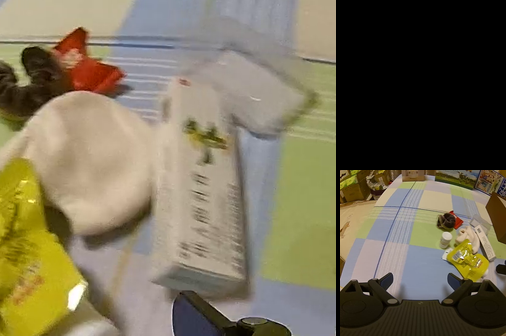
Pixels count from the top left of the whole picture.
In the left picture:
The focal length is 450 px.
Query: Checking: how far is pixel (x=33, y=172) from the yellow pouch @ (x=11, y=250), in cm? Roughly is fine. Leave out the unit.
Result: 5
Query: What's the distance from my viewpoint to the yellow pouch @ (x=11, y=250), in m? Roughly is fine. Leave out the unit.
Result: 0.22
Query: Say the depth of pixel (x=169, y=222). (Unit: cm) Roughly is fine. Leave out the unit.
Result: 22
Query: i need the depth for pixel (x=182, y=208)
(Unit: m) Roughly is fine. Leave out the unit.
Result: 0.22
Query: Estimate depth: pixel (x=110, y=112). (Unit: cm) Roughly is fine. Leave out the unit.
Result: 27
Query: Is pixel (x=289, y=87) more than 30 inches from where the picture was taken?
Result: No
